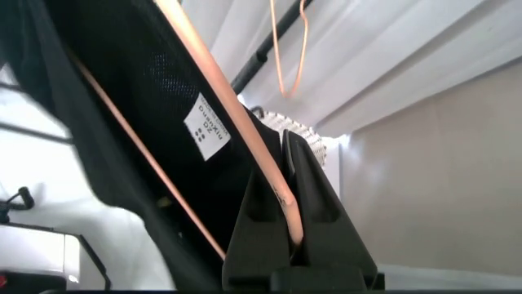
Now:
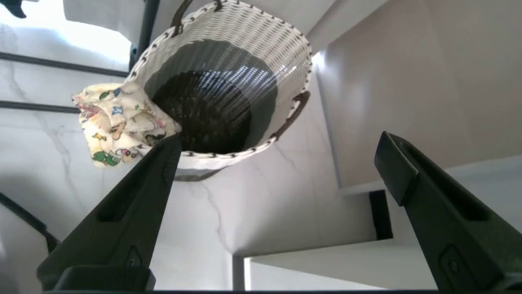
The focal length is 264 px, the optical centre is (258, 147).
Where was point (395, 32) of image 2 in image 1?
[409, 136]
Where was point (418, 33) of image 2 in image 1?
[428, 143]
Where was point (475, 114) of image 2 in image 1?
[468, 226]
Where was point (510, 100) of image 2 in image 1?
[499, 222]
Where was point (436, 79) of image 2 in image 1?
[439, 186]
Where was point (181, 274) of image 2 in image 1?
out of view
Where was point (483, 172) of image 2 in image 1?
[471, 281]
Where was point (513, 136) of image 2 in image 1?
[499, 255]
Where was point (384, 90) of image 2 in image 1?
[394, 183]
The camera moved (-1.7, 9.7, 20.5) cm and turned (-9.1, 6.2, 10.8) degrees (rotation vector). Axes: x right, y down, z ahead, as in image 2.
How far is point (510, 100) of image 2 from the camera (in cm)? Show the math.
Same point in image 1: (499, 222)
Lens distortion: too large to triangulate
Estimated depth ≈ 76.5 cm
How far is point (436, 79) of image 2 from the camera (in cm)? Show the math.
Same point in image 1: (439, 186)
Lens distortion: small
Corrected for the turn = (439, 186) rotated by (9.1, -6.2, -10.8) degrees = (400, 113)
Shift in x = 400 - 436 = -36 px
Pixels from centre = 400 - 258 = 142 px
Depth = (focal length × move right - pixels from centre × move ahead) / shift = (264 × (-1.7) - 142 × 20.5) / (-36) = (-448.8 - 2911) / (-36) = -3359.8 / (-36) = 93.3 cm
